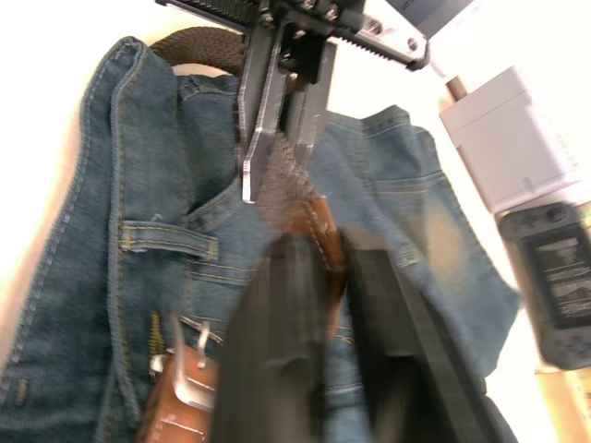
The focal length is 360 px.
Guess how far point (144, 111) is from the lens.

20.3 centimetres

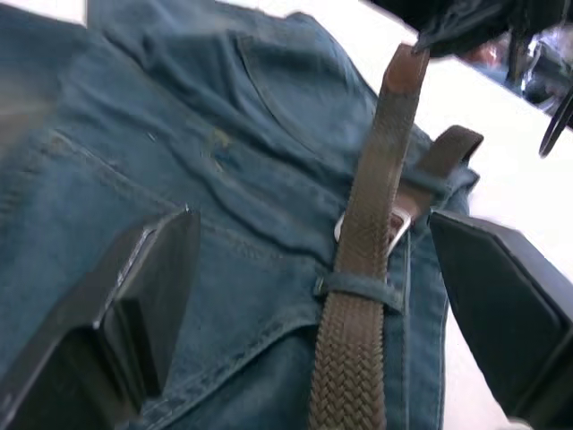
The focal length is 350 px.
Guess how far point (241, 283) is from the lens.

21.6 centimetres

